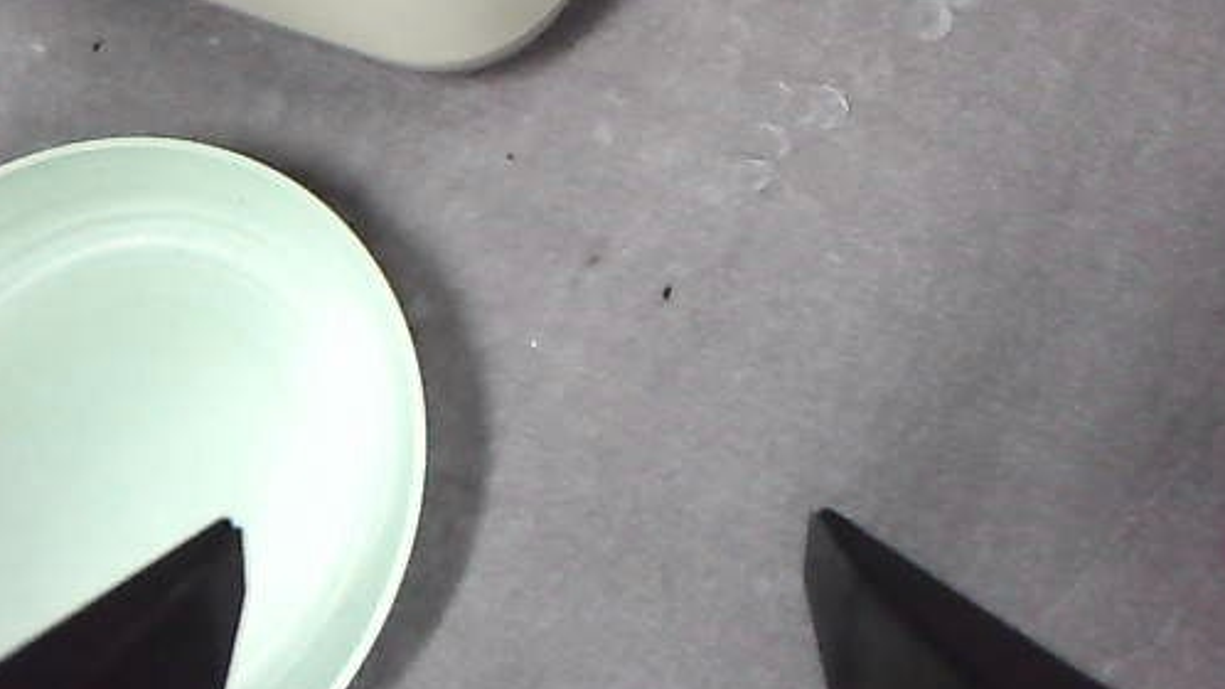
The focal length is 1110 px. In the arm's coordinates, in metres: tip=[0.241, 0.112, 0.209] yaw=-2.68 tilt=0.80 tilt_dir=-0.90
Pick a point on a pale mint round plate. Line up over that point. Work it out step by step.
Pale mint round plate: at (129, 343)
Going straight down, the gripper lands at: (666, 678)
Gap right in the image ≈ -0.158 m
Gap up in the image ≈ 0.096 m
Image right, in the arm's axes = (cos(yaw), sin(yaw)) = (cos(-2.68), sin(-2.68)) = (-0.895, -0.445)
Image up, in the arm's axes = (-sin(yaw), cos(yaw)) = (0.445, -0.895)
Move = gap right * image right + gap up * image up = -0.158 * (-0.895, -0.445) + 0.096 * (0.445, -0.895) = (0.184, -0.016) m
New position = tip + move = (0.241, 0.112) + (0.184, -0.016) = (0.425, 0.096) m
Distance to move = sqrt(0.184^2 + (-0.016)^2) = 0.185 m
Lined up to begin with (within 0.02 m)? 0.185 >= 0.02, so no
